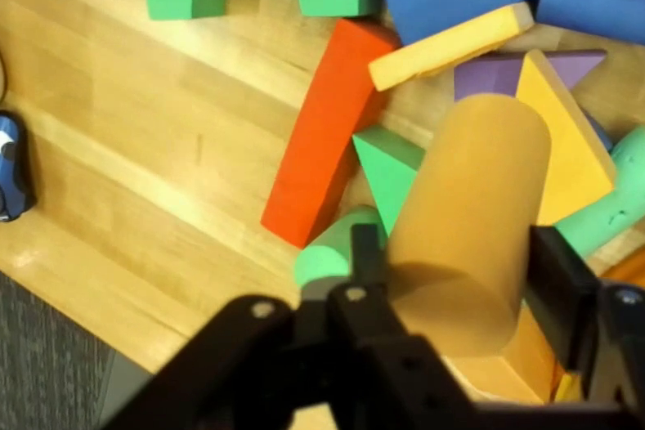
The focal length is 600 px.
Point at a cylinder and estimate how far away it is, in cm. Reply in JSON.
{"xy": [459, 240], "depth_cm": 14.6}
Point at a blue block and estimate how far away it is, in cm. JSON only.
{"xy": [431, 7], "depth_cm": 32.0}
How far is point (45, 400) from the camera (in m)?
2.56
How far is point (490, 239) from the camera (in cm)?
14.8
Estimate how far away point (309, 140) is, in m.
0.37
